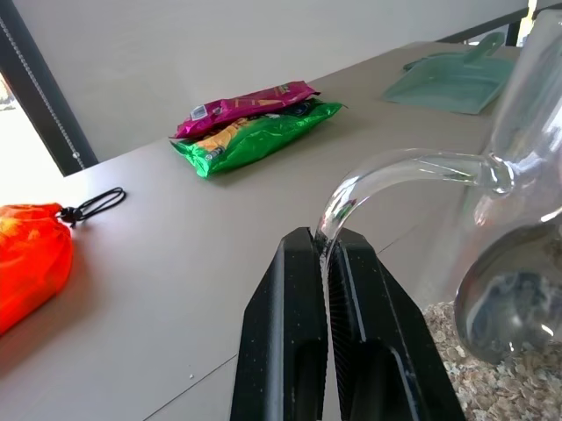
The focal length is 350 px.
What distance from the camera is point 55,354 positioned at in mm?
218

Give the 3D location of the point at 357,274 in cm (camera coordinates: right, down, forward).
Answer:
(1.5, 1.3, 7.1)

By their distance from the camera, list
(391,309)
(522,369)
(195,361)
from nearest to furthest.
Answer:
1. (391,309)
2. (522,369)
3. (195,361)

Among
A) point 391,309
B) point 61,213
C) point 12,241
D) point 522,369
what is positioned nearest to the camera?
point 391,309

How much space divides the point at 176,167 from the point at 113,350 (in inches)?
10.26

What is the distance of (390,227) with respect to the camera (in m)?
0.260

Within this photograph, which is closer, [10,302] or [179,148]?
[10,302]

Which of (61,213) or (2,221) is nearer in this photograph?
(2,221)

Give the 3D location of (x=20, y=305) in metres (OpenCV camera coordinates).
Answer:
(-0.175, 0.063, 0.229)

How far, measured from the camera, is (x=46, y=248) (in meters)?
0.256

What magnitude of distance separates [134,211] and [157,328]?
174 mm

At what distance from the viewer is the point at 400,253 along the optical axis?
235mm

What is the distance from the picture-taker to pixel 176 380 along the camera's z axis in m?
0.189

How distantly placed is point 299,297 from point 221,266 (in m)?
0.205

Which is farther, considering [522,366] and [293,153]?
[293,153]

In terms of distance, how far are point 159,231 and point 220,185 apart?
0.085 m

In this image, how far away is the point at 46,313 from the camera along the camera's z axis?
0.816ft

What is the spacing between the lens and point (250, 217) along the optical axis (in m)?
0.310

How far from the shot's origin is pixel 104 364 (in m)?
0.206

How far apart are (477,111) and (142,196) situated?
1.313 ft

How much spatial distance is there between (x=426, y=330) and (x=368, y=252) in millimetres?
20

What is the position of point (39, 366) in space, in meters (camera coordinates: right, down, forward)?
(-0.152, 0.096, 0.213)

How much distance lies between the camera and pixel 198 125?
1.450 ft
